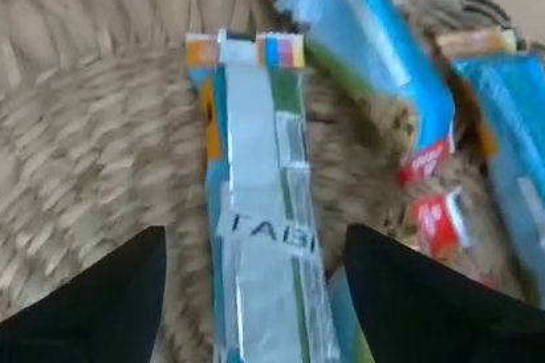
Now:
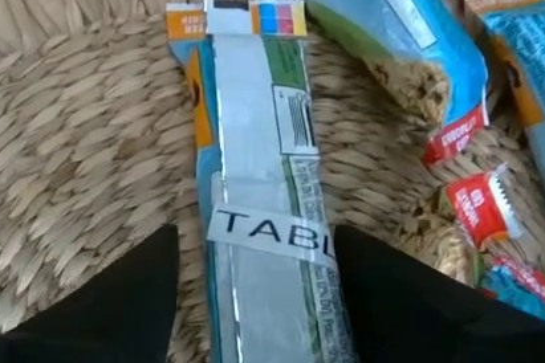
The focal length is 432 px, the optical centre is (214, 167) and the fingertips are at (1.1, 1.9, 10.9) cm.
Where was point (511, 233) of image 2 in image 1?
[463, 245]
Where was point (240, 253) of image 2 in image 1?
[242, 248]
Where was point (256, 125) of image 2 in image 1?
[259, 142]
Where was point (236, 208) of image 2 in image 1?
[240, 211]
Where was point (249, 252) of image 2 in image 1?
[250, 248]
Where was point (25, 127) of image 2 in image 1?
[58, 133]
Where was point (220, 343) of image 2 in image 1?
[224, 322]
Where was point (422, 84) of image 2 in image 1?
[397, 116]
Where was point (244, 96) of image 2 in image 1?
[250, 117]
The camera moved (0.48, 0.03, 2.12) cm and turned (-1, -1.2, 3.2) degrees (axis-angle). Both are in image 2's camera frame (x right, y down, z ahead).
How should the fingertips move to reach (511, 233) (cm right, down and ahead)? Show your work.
Same point in image 1: (463, 245)
Lens distortion: small
Corrected for the turn = (463, 245) rotated by (1, 1.2, -3.2) degrees = (478, 224)
Shift in x = 478 - 511 = -33 px
Pixels from centre = 478 - 214 = 264 px
Depth = (focal length × move right - pixels from centre × move ahead) / shift = (432 × 0.48 - 264 × 2.12) / (-33) = (207.36 - 559.68) / (-33) = -352.32 / (-33) = 10.7 cm
Right of the camera = (x - centre x) × depth / focal length = (511 - 214) × 10.7 / 432 = 7.4 cm
Down from the camera = (y - centre y) × depth / focal length = (233 - 167) × 10.7 / 432 = 1.6 cm
From the fingertips = (right, down, depth) - fingertips = (7.4, 1.6, 10.7) - (1.1, 1.9, 10.9) = (6.3, -0.3, -0.2) cm
Between the fingers? no
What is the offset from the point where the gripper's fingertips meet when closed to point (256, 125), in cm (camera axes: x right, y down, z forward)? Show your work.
Same point in image 1: (259, 142)
Lens distortion: small, but the shift is too small to rely on once the turn is undone
Depth ≈ 10.8 cm
Right of the camera = (x - centre x) × depth / focal length = (256 - 214) × 10.8 / 432 = 1.1 cm
Down from the camera = (y - centre y) × depth / focal length = (125 - 167) × 10.8 / 432 = -1.1 cm
From the fingertips = (right, down, depth) - fingertips = (1.1, -1.1, 10.8) - (1.1, 1.9, 10.9) = (0.0, -3.0, -0.1) cm
Between the fingers? no
